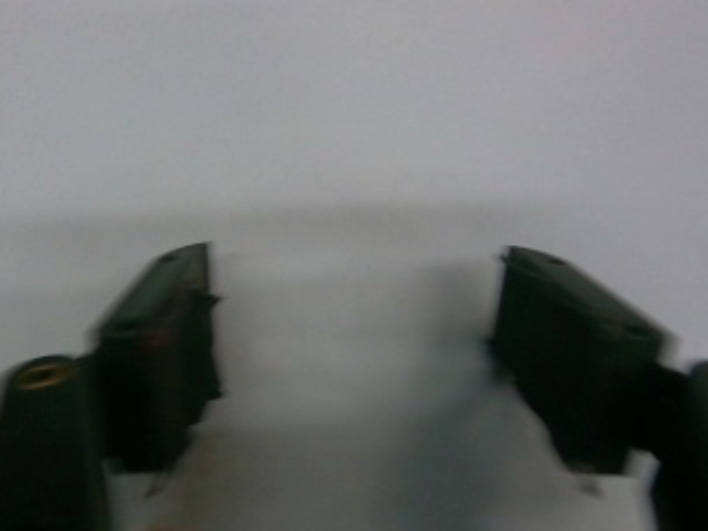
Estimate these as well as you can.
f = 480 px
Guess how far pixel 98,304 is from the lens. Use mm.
Around 113 mm.
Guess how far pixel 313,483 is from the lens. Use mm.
Around 101 mm.
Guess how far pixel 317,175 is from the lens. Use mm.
Around 134 mm.
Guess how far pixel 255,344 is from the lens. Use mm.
Around 112 mm.
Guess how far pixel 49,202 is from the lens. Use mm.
Around 120 mm.
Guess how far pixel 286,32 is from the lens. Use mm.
Around 154 mm.
